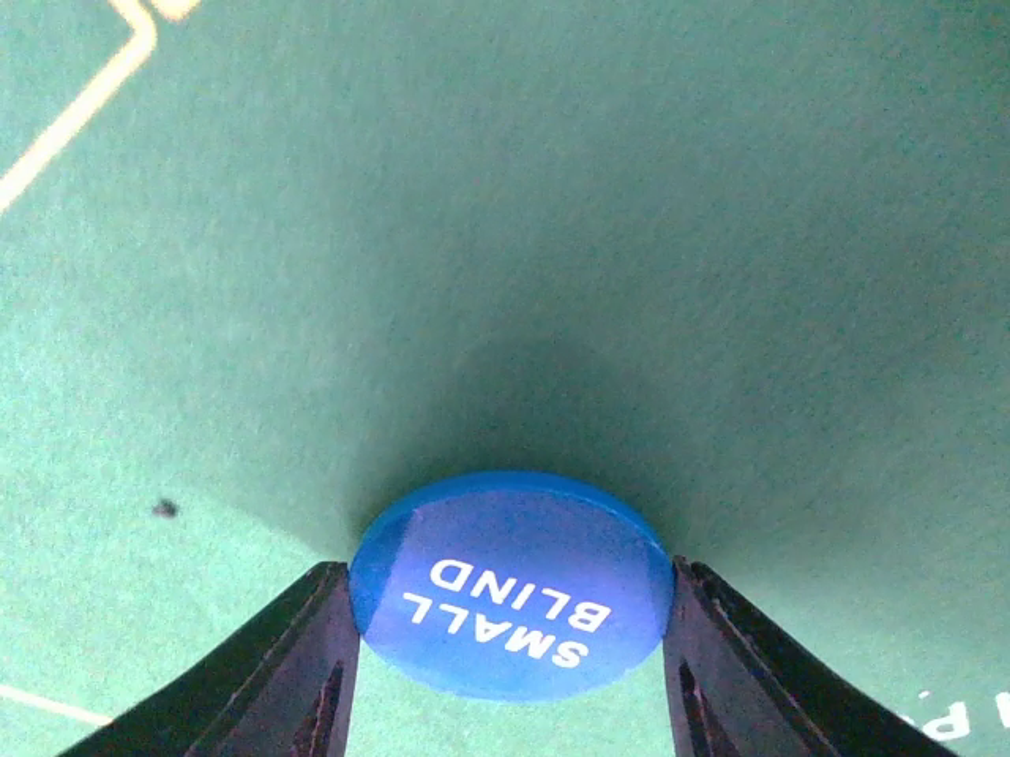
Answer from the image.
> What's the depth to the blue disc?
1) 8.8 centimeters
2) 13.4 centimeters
1) 8.8 centimeters
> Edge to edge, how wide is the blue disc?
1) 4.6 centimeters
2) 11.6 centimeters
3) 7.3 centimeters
1) 4.6 centimeters
